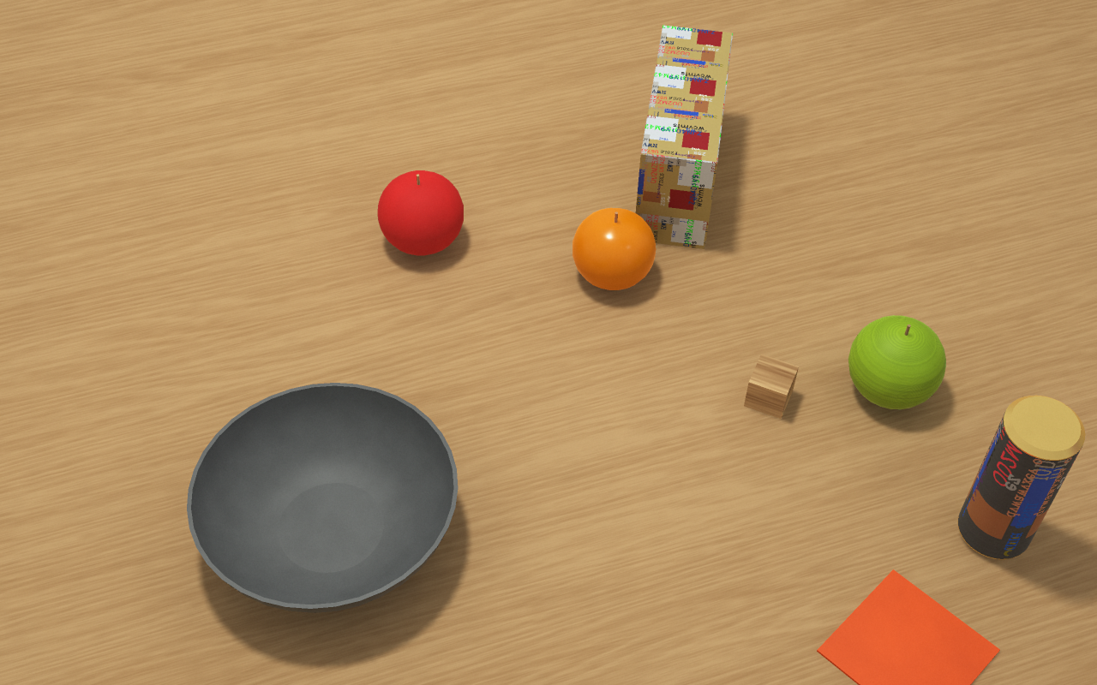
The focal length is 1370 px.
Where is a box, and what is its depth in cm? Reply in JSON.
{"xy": [683, 134], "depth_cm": 113.3}
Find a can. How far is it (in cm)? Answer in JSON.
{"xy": [1020, 476], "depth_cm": 91.7}
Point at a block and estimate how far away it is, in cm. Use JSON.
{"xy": [770, 386], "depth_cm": 105.7}
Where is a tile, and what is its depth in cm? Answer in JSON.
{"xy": [906, 640], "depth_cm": 95.2}
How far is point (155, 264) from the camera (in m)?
1.17
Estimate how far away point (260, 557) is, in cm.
98.1
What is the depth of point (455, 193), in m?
1.15
